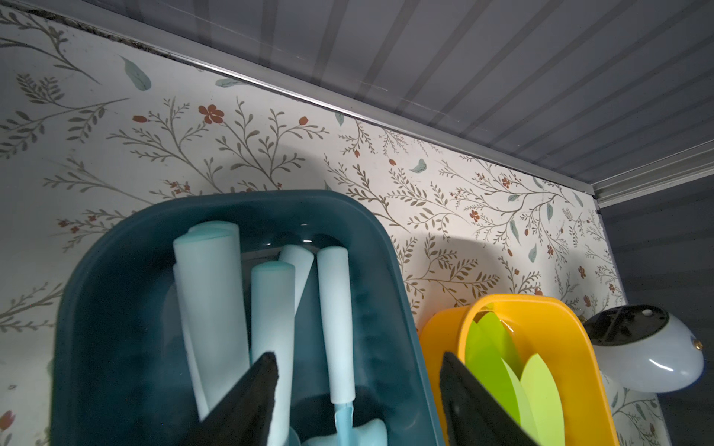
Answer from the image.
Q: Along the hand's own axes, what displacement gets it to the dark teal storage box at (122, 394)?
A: left 4.9 in / down 1.9 in / forward 0.7 in
